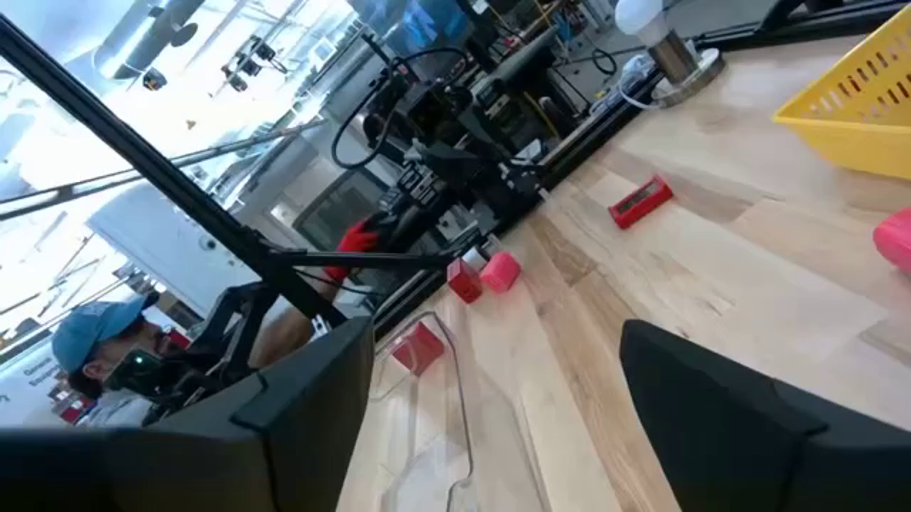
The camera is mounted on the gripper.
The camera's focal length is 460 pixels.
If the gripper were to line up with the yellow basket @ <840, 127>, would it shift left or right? To grasp the yellow basket @ <840, 127>, the jaws have to slide right.
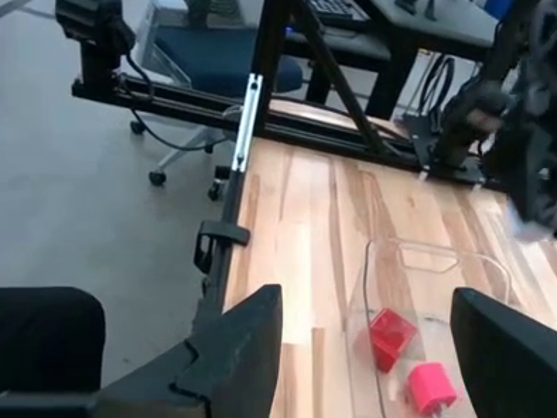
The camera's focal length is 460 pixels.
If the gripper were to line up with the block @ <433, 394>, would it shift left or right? To grasp the block @ <433, 394>, the jaws have to slide right.
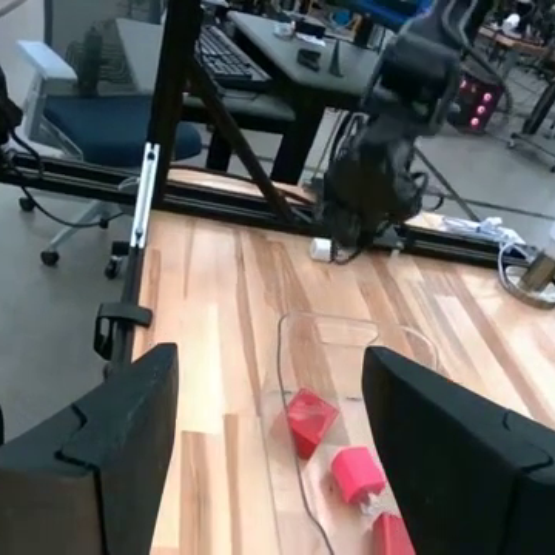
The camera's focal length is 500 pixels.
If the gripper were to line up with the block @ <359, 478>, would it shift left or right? To grasp the block @ <359, 478>, the jaws have to slide right.
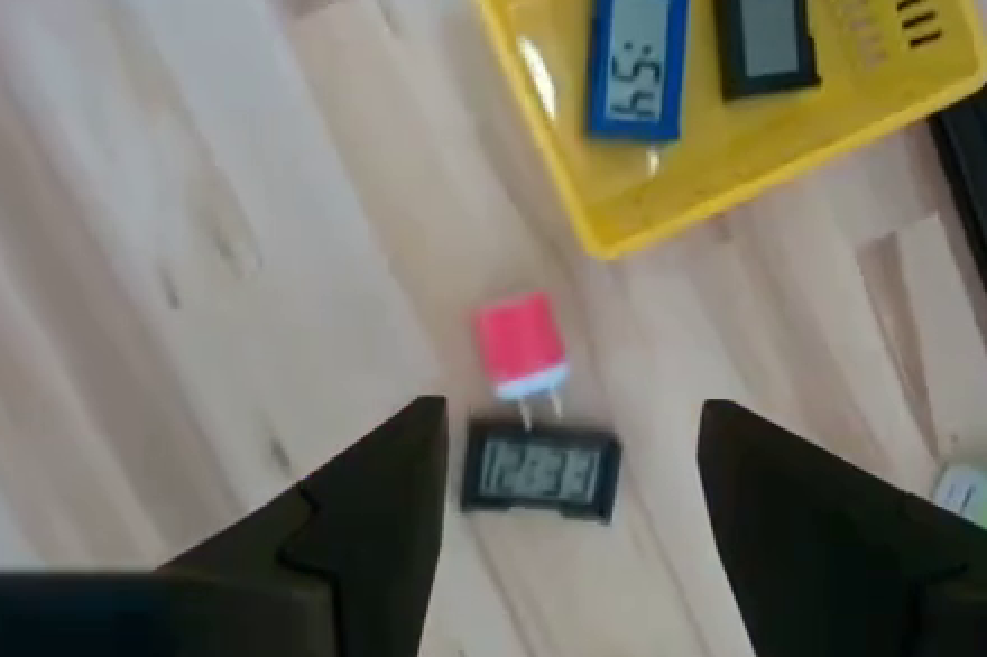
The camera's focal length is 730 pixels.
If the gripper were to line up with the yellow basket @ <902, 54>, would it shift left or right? To grasp the yellow basket @ <902, 54>, the jaws have to slide right.
